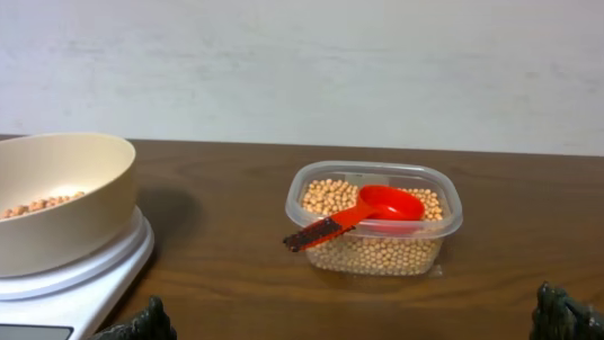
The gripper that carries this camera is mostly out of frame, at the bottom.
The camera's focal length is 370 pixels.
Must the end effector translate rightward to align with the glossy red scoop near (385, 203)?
yes

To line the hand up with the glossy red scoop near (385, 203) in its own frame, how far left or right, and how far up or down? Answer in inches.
right 1.5 in and down 3.0 in

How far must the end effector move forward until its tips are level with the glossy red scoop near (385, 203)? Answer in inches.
9.7 in

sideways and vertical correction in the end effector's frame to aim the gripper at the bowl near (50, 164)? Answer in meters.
left 0.297 m and down 0.047 m

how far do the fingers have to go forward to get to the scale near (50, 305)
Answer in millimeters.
146 mm

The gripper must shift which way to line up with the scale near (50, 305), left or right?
left

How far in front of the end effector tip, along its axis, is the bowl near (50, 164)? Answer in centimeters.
27.2 cm

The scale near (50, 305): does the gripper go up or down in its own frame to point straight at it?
down

